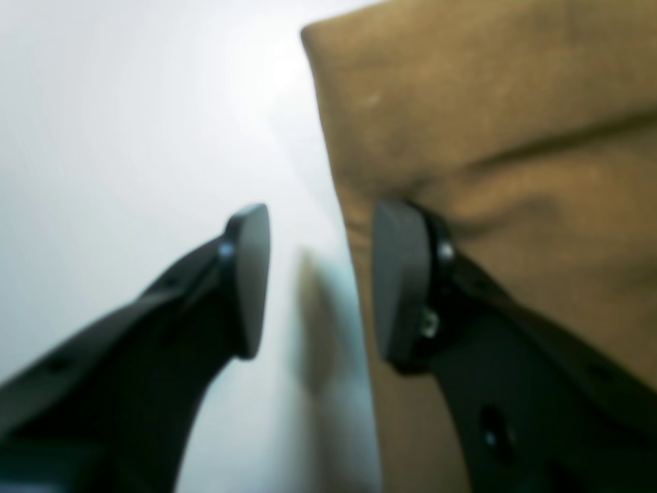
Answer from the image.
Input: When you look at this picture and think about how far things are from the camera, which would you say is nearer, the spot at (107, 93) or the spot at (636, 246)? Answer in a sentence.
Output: From the camera's viewpoint, the closer of the spot at (107, 93) and the spot at (636, 246) is the spot at (636, 246).
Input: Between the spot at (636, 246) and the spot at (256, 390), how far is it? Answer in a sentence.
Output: The distance separating the spot at (256, 390) and the spot at (636, 246) is roughly 141 mm.
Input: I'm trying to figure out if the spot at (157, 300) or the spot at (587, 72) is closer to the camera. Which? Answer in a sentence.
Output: Of the spot at (157, 300) and the spot at (587, 72), the shallower in depth is the spot at (157, 300).
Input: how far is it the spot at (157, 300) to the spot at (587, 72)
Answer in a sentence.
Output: A string stretched from the spot at (157, 300) to the spot at (587, 72) would measure 145 mm.
